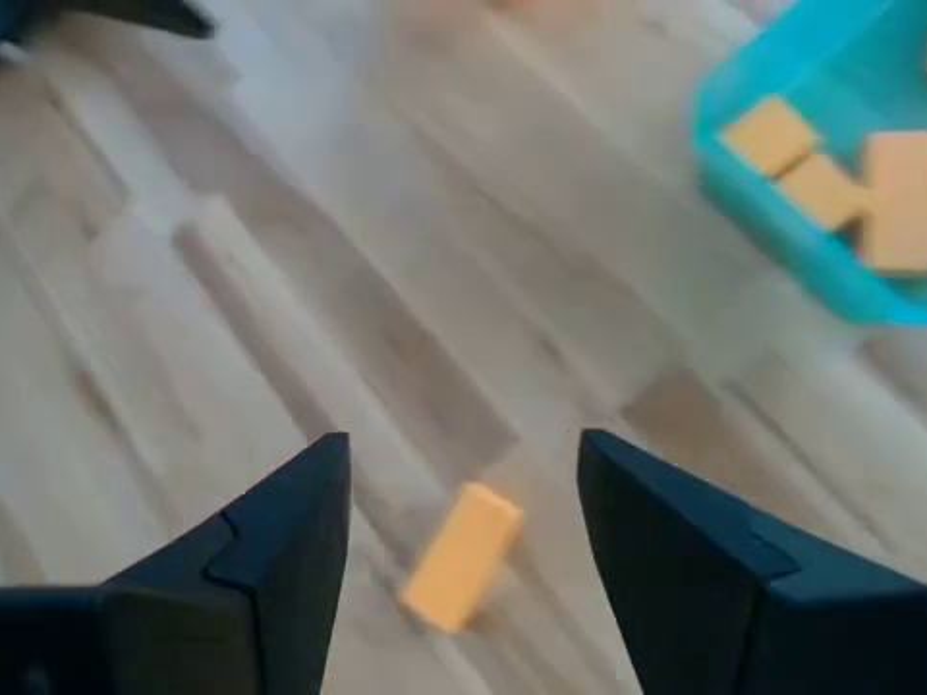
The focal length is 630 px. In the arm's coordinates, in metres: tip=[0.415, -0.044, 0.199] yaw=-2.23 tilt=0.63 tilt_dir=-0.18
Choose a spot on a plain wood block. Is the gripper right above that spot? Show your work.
Plain wood block: at (771, 138)
Where the gripper would land: (570, 466)
Gap right in the image ≈ 0.094 m
Gap up in the image ≈ 0.141 m
Image right, in the arm's axes = (cos(yaw), sin(yaw)) = (cos(-2.23), sin(-2.23)) = (-0.612, -0.790)
Image up, in the arm's axes = (-sin(yaw), cos(yaw)) = (0.790, -0.612)
Move = gap right × image right + gap up × image up = 0.094 × (-0.612, -0.790) + 0.141 × (0.790, -0.612) = (0.054, -0.161) m
New position = tip + move = (0.415, -0.044) + (0.054, -0.161) = (0.469, -0.205) m
Distance to move = √(0.054² + (-0.161)²) = 0.170 m
Lined up (within 0.02 m)? 0.170 ≥ 0.02, so no
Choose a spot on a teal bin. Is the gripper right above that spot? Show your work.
Teal bin: at (839, 55)
Where the gripper would land: (570, 466)
Gap right in the image ≈ 0.133 m
Gap up in the image ≈ 0.193 m
Image right, in the arm's axes = (cos(yaw), sin(yaw)) = (cos(-2.23), sin(-2.23)) = (-0.612, -0.790)
Image up, in the arm's axes = (-sin(yaw), cos(yaw)) = (0.790, -0.612)
Move = gap right × image right + gap up × image up = 0.133 × (-0.612, -0.790) + 0.193 × (0.790, -0.612) = (0.071, -0.223) m
New position = tip + move = (0.415, -0.044) + (0.071, -0.223) = (0.486, -0.267) m
Distance to move = √(0.071² + (-0.223)²) = 0.234 m
Lined up (within 0.02 m)? 0.234 ≥ 0.02, so no
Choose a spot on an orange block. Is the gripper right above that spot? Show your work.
Orange block: at (458, 568)
Where the gripper would land: (570, 466)
Gap right in the image ≈ -0.048 m
Gap up in the image ≈ -0.045 m
Image right, in the arm's axes = (cos(yaw), sin(yaw)) = (cos(-2.23), sin(-2.23)) = (-0.612, -0.790)
Image up, in the arm's axes = (-sin(yaw), cos(yaw)) = (0.790, -0.612)
Move = gap right × image right + gap up × image up = -0.048 × (-0.612, -0.790) + (-0.045) × (0.790, -0.612) = (-0.006, 0.065) m
New position = tip + move = (0.415, -0.044) + (-0.006, 0.065) = (0.409, 0.021) m
Distance to move = √((-0.006)² + 0.065²) = 0.065 m
Lined up (within 0.02 m)? 0.065 ≥ 0.02, so no
